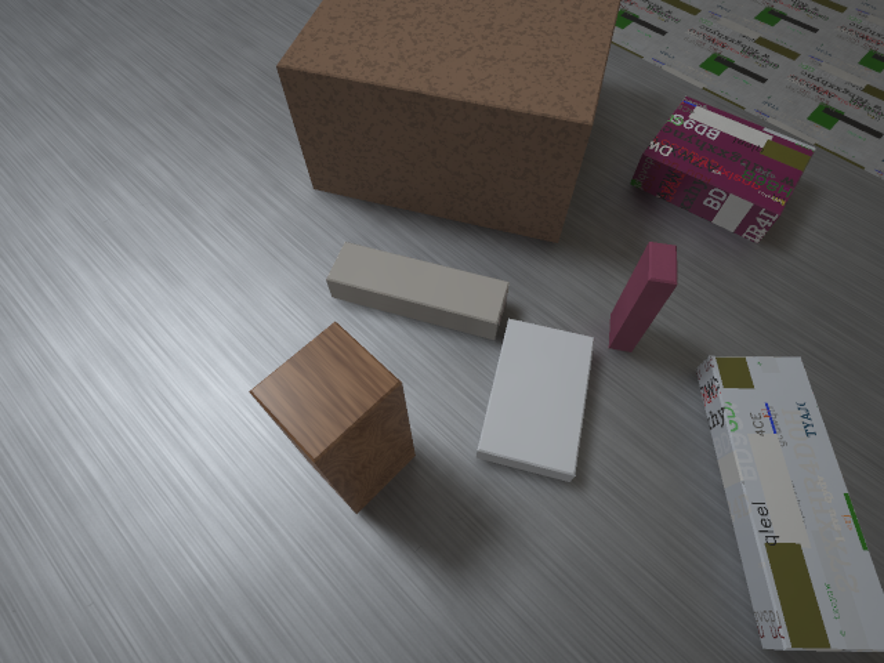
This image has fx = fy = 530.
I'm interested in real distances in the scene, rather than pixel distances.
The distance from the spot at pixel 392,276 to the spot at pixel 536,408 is 97 millimeters.
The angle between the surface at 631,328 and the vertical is 0 degrees.
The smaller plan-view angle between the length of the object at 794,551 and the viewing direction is 2 degrees.
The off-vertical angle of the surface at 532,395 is 90 degrees.
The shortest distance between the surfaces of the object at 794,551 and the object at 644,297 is 32 millimeters.
